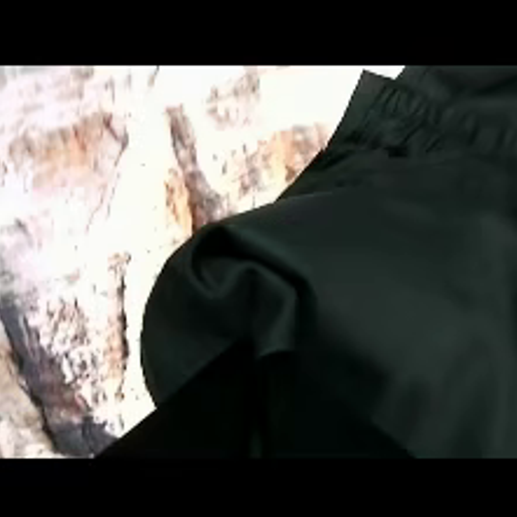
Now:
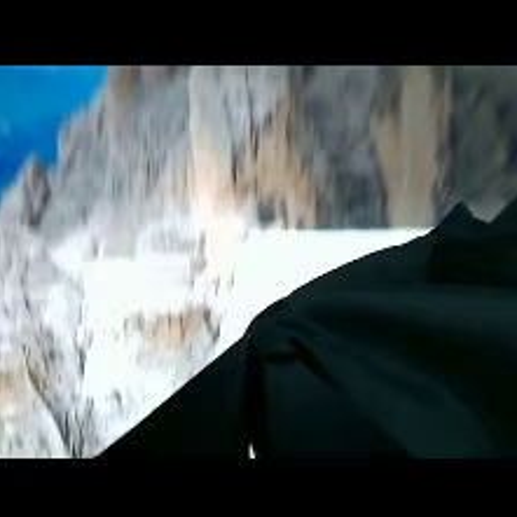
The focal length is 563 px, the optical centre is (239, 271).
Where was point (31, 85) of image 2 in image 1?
out of view
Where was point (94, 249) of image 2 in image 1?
out of view
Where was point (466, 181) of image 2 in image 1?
out of view
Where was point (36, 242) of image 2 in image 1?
out of view
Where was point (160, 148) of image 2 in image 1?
out of view
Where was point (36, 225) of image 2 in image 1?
out of view
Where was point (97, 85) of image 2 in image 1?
out of view
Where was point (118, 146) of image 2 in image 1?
out of view
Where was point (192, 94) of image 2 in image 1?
out of view
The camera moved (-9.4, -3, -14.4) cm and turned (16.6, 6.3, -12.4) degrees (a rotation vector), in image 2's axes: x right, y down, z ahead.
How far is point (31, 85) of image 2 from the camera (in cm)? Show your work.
In image 1: out of view, so can't triangulate
Depth ≈ 53.3 cm
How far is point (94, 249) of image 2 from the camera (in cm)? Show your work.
In image 1: out of view, so can't triangulate
Depth ≈ 48.9 cm
